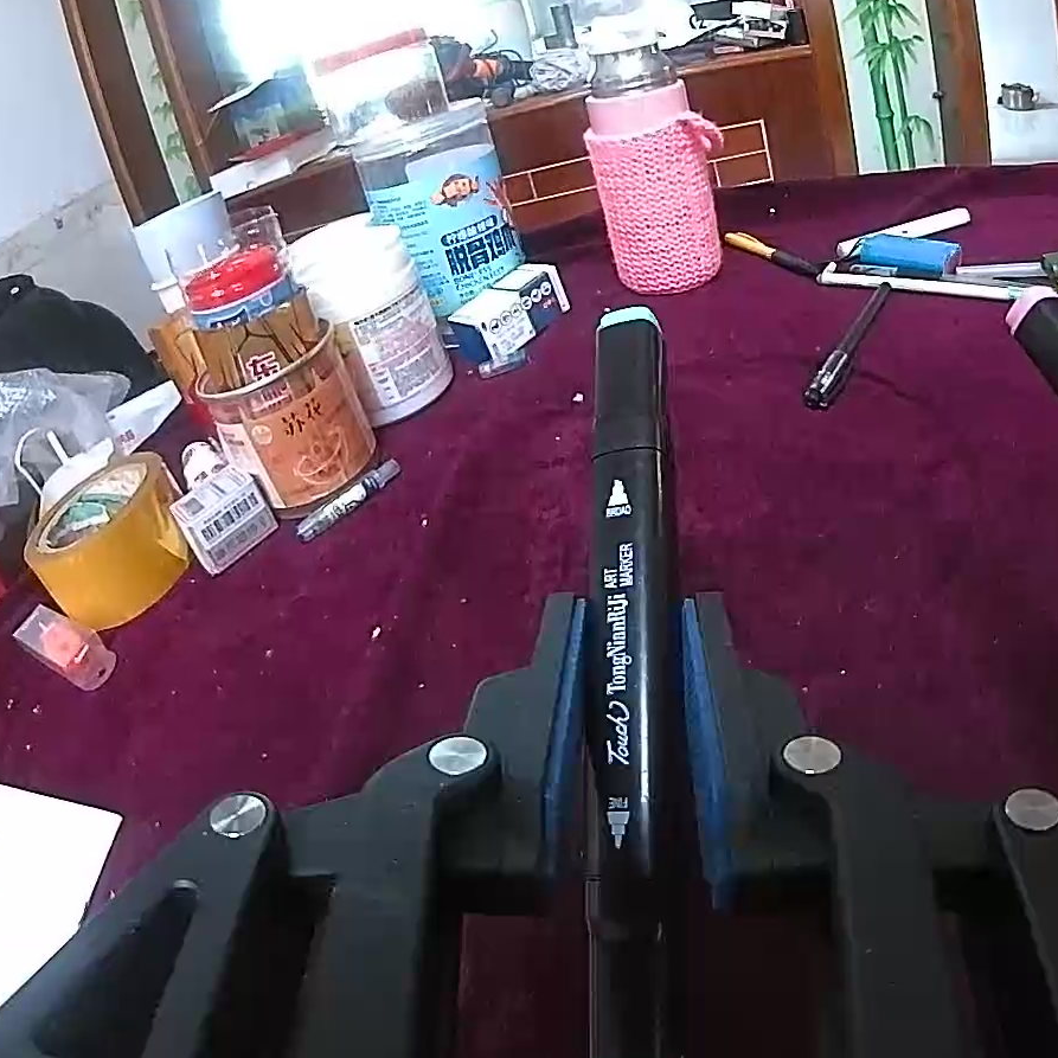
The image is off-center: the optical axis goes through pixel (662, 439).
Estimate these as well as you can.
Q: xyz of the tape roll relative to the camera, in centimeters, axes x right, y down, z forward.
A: (-27.6, 6.8, 31.0)
